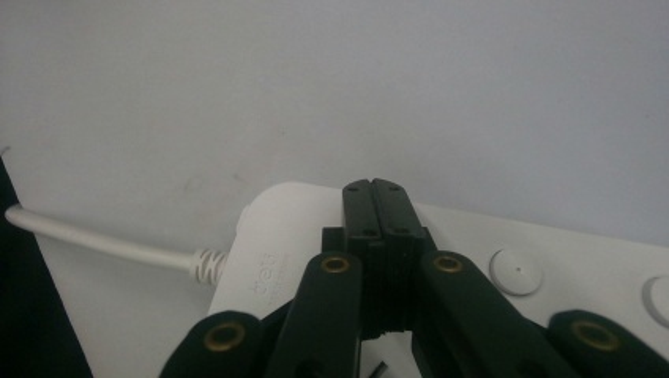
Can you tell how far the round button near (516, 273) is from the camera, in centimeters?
10.2 centimeters
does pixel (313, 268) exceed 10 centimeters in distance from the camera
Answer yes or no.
No
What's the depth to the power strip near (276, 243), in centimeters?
11.2 centimeters
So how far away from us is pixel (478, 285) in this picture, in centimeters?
6.5 centimeters
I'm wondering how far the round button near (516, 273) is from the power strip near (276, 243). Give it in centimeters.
7.4 centimeters
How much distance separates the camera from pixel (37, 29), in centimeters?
20.8 centimeters
